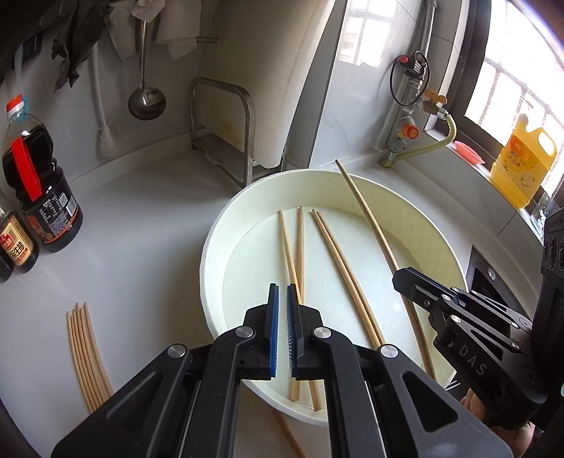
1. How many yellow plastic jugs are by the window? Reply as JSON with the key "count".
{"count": 1}
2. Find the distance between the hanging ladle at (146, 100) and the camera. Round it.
about 0.25 m
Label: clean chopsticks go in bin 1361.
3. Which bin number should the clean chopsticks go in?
The clean chopsticks should go in bin 1361.
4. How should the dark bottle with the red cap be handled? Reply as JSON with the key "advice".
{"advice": "Check the cap is closed, grip the body firmly and keep it upright so it doesn't spill."}
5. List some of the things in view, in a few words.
White bowl, chopsticks, ladle, metal rack, dark bottles
